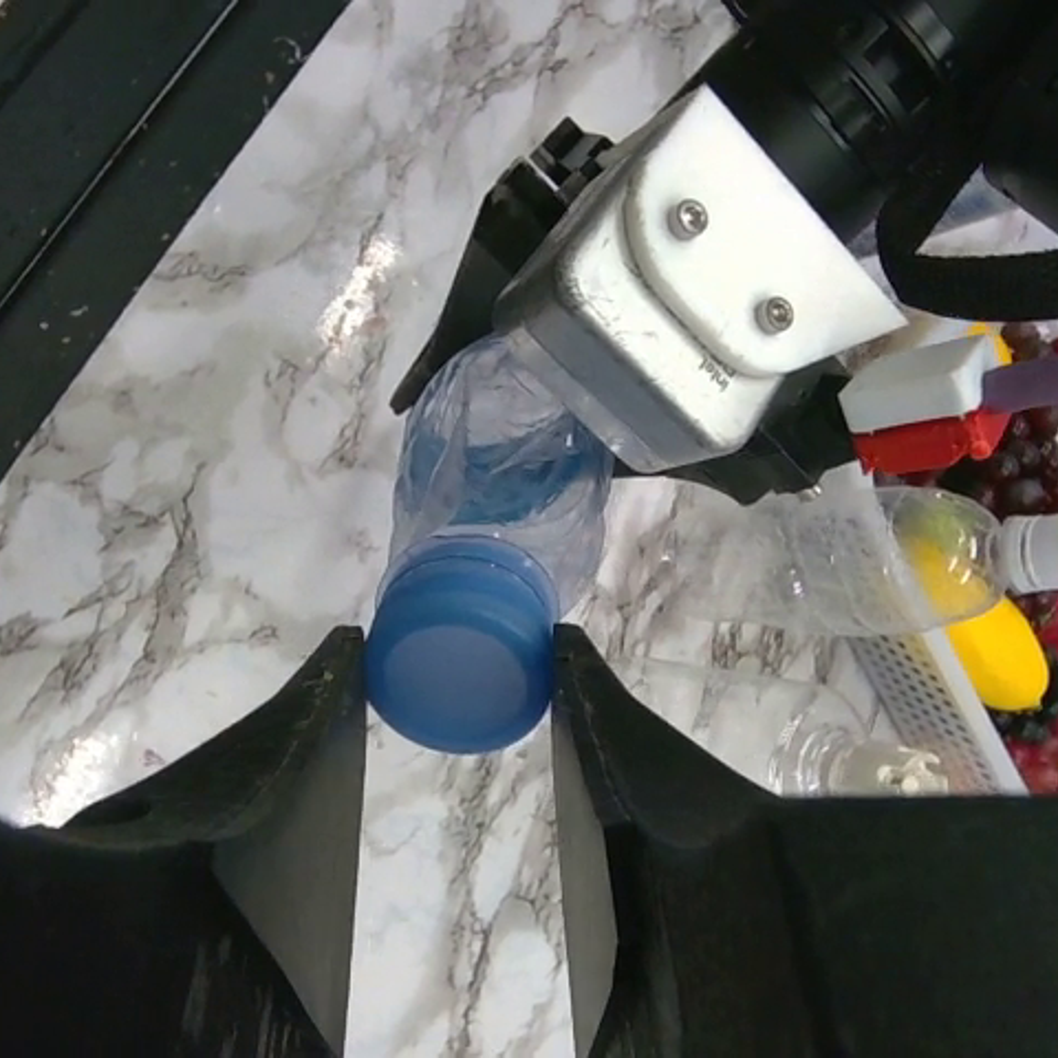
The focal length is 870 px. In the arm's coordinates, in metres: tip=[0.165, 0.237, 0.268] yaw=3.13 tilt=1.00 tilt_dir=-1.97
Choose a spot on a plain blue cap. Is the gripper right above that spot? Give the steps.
Plain blue cap: pixel (459, 655)
Going straight down, the gripper lands at: (462, 647)
Error right in the image ≈ -0.007 m
Error up in the image ≈ 0.001 m
Image right, in the arm's axes = (cos(yaw), sin(yaw)) = (cos(3.13), sin(3.13)) = (-1.000, 0.012)
Image up, in the arm's axes = (-sin(yaw), cos(yaw)) = (-0.012, -1.000)
Move = error right × image right + error up × image up = -0.007 × (-1.000, 0.012) + 0.001 × (-0.012, -1.000) = (0.007, -0.001) m
Goal = tip + move = (0.165, 0.237) + (0.007, -0.001) = (0.172, 0.236) m
Distance to move = √(0.007² + (-0.001)²) = 0.007 m
Lined up (within 0.02 m)? 0.007 < 0.02, so yes
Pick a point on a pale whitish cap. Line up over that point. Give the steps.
Pale whitish cap: pixel (1048, 552)
Going straight down, the gripper lands at: (462, 647)
Error right in the image ≈ 0.286 m
Error up in the image ≈ 0.014 m
Image right, in the arm's axes = (cos(yaw), sin(yaw)) = (cos(3.13), sin(3.13)) = (-1.000, 0.012)
Image up, in the arm's axes = (-sin(yaw), cos(yaw)) = (-0.012, -1.000)
Move = error right × image right + error up × image up = 0.286 × (-1.000, 0.012) + 0.014 × (-0.012, -1.000) = (-0.286, -0.011) m
Goal = tip + move = (0.165, 0.237) + (-0.286, -0.011) = (-0.121, 0.226) m
Distance to move = √((-0.286)² + (-0.011)²) = 0.286 m
Lined up before moving (within 0.02 m)? 0.286 ≥ 0.02, so no
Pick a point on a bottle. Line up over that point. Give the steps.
Bottle: pixel (895, 560)
Going straight down, the gripper lands at: (462, 647)
Error right in the image ≈ 0.270 m
Error up in the image ≈ 0.011 m
Image right, in the arm's axes = (cos(yaw), sin(yaw)) = (cos(3.13), sin(3.13)) = (-1.000, 0.012)
Image up, in the arm's axes = (-sin(yaw), cos(yaw)) = (-0.012, -1.000)
Move = error right × image right + error up × image up = 0.270 × (-1.000, 0.012) + 0.011 × (-0.012, -1.000) = (-0.270, -0.008) m
Goal = tip + move = (0.165, 0.237) + (-0.270, -0.008) = (-0.105, 0.229) m
Distance to move = √((-0.270)² + (-0.008)²) = 0.270 m
Lined up before moving (within 0.02 m)? 0.270 ≥ 0.02, so no
